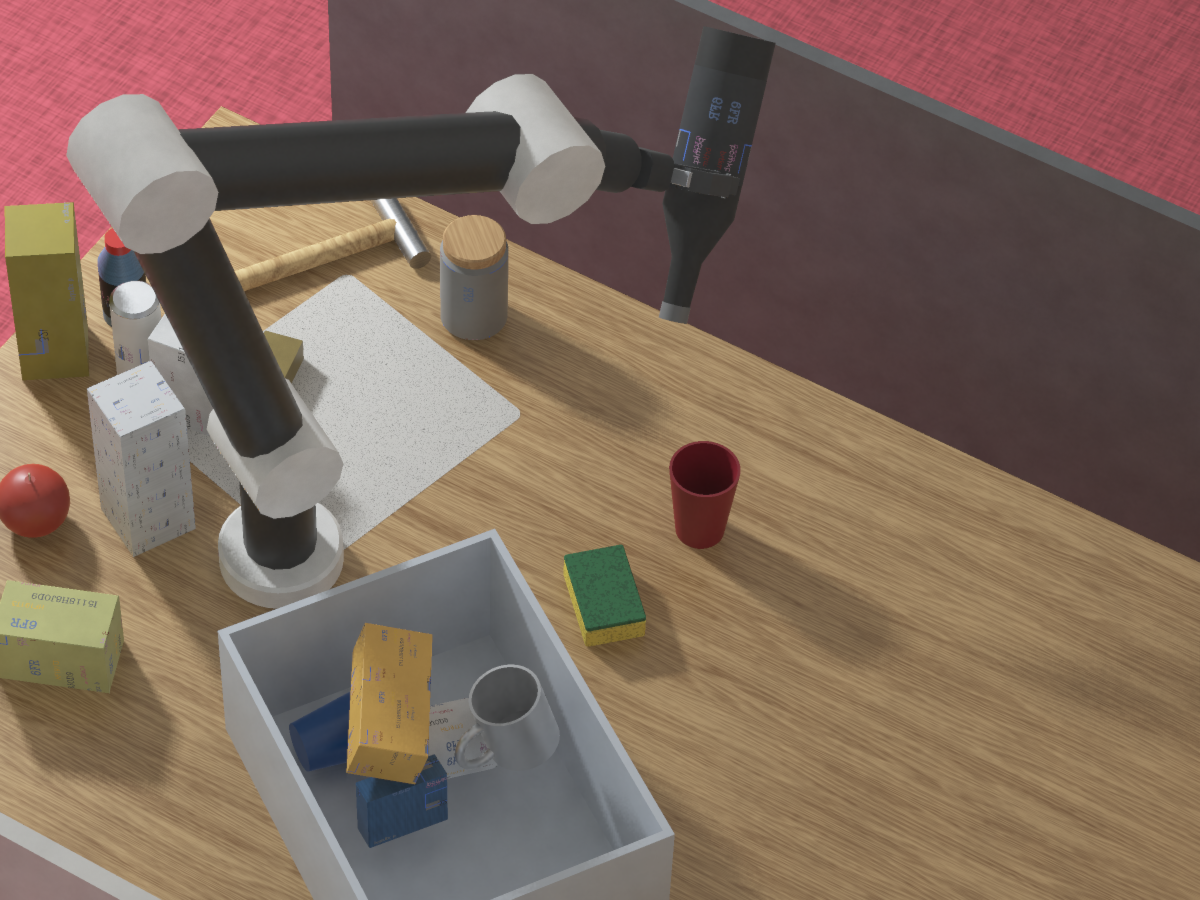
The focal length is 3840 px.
Would the sponge at column 604, row 595 be more than 700 centimetres from the camera in this shot? No.
Depth reading at the box at column 142, row 458? About 391 centimetres.
camera to the bottle at column 714, row 148 distance pls About 390 centimetres.
From this vantage point, how far off is the mug at column 510, row 720? About 379 centimetres.
Please tell me the depth of the surface at column 199, row 738 as seen from the camera. About 388 centimetres.
